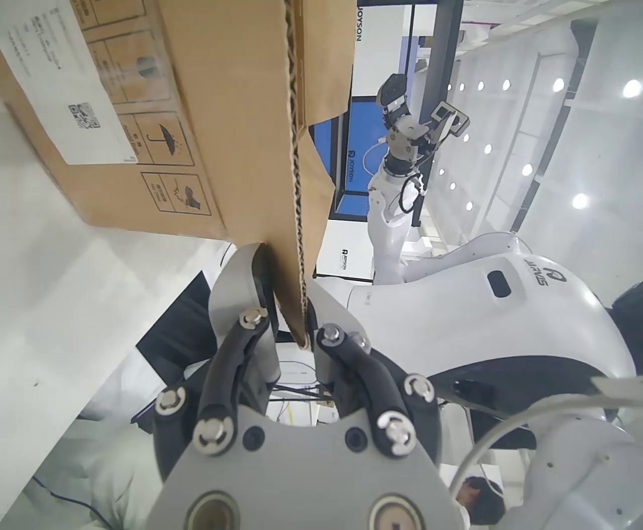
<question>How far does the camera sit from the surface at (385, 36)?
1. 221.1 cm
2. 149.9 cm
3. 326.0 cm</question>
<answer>1</answer>
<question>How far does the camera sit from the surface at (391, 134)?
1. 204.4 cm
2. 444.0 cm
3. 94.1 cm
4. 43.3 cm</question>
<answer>4</answer>
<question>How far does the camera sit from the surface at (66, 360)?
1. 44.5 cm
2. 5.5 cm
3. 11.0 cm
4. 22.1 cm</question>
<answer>4</answer>
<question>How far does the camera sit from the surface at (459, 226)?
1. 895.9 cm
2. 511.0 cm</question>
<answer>2</answer>
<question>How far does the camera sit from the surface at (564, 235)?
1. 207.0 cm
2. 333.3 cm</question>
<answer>2</answer>
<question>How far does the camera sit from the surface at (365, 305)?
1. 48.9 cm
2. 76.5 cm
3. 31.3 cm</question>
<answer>1</answer>
